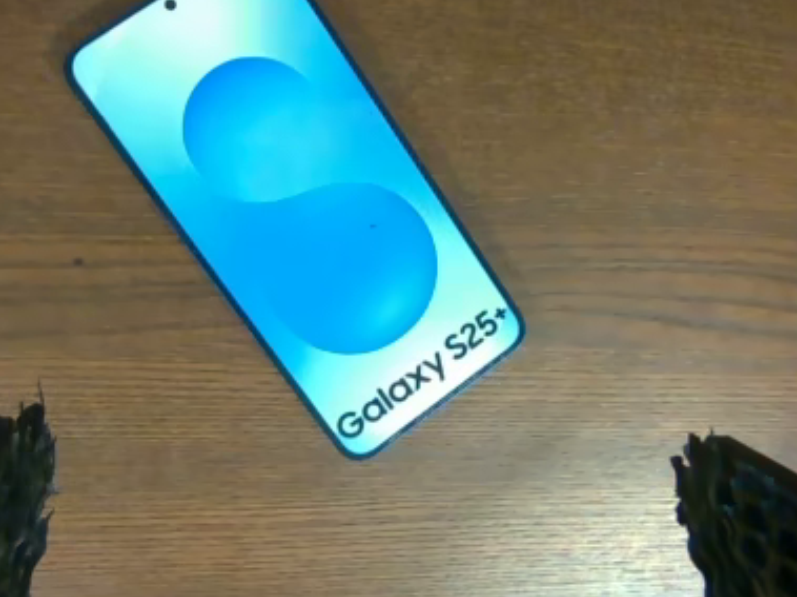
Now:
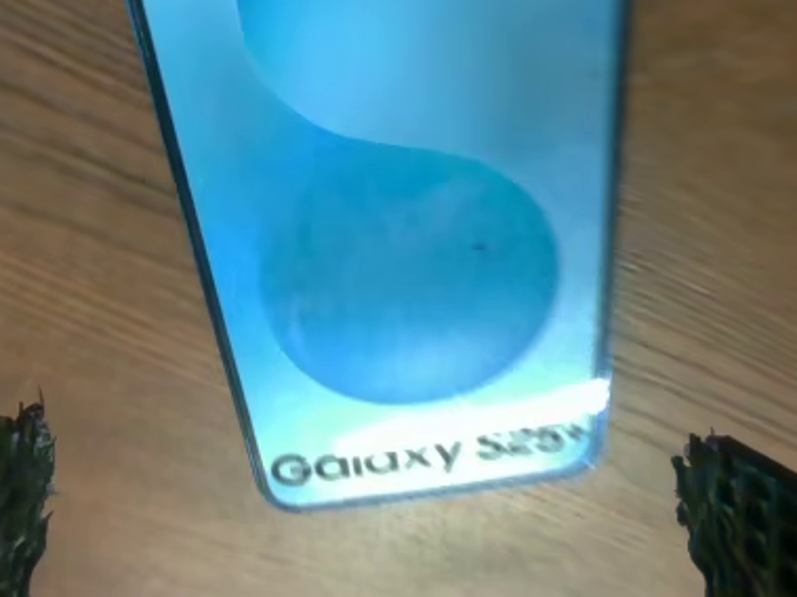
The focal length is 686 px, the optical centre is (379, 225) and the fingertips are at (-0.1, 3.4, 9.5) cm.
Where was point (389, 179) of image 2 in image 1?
[306, 211]
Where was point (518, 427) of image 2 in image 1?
[463, 325]
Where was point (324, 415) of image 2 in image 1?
[348, 372]
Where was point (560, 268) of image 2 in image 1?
[423, 219]
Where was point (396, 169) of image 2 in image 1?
[306, 204]
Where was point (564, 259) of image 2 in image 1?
[422, 213]
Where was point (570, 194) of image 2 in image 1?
[401, 177]
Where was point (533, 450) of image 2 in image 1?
[483, 338]
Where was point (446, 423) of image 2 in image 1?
[421, 344]
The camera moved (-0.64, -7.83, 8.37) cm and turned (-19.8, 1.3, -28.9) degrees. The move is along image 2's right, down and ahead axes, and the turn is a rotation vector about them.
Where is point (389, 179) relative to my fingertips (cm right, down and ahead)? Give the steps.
Same point in image 1: (306, 211)
Lens distortion: small
With the camera's turn undone = (306, 211) rotated by (19.8, -1.3, 28.9) degrees = (364, -69)
Parallax in y = -69 - 179 = -248 px
Pixels from centre = -69 - 225 = -294 px
Depth = (focal length * move down - pixels from centre * move ahead) / parallax = (686 * (-7.83) - (-294) * 8.37) / (-248) = (-5371.38 - (-2460.78)) / (-248) = -2910.6 / (-248) = 11.7 cm
Right of the camera = (x - centre x) * depth / focal length = (389 - 379) * 11.7 / 686 = 0.2 cm
Down from the camera = (y - centre y) * depth / focal length = (179 - 225) * 11.7 / 686 = -0.8 cm
Offset = (right, down, depth) - fingertips = (0.2, -0.8, 11.7) - (-0.1, 3.4, 9.5) = (0.3, -4.2, 2.2) cm
Would closing now pinch that exact spot? no
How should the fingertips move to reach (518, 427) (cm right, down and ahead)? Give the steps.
Same point in image 1: (463, 325)
Lens distortion: small
With the camera's turn undone = (463, 325) rotated by (19.8, -1.3, 28.9) degrees = (448, 120)
Parallax in y = 120 - 427 = -307 px
Pixels from centre = 120 - 225 = -105 px
Depth = (focal length * move down - pixels from centre * move ahead) / parallax = (686 * (-7.83) - (-105) * 8.37) / (-307) = (-5371.38 - (-878.85)) / (-307) = -4492.53 / (-307) = 14.6 cm
Right of the camera = (x - centre x) * depth / focal length = (518 - 379) * 14.6 / 686 = 3.0 cm
Down from the camera = (y - centre y) * depth / focal length = (427 - 225) * 14.6 / 686 = 4.3 cm
Offset = (right, down, depth) - fingertips = (3.0, 4.3, 14.6) - (-0.1, 3.4, 9.5) = (3.1, 0.9, 5.1) cm
Would closing now pinch that exact spot? no
